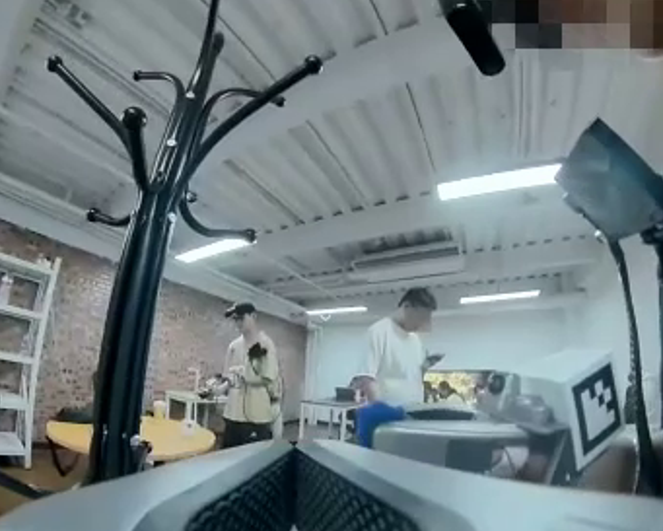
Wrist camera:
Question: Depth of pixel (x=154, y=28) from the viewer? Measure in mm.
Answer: 1290mm.

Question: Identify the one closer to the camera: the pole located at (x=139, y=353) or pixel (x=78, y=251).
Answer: The pole located at (x=139, y=353).

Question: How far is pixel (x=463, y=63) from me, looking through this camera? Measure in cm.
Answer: 131.1cm.

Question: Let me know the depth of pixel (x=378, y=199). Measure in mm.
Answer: 3044mm.

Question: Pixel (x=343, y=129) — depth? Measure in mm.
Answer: 2187mm.

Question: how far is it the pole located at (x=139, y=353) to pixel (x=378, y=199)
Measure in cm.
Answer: 297.9cm.

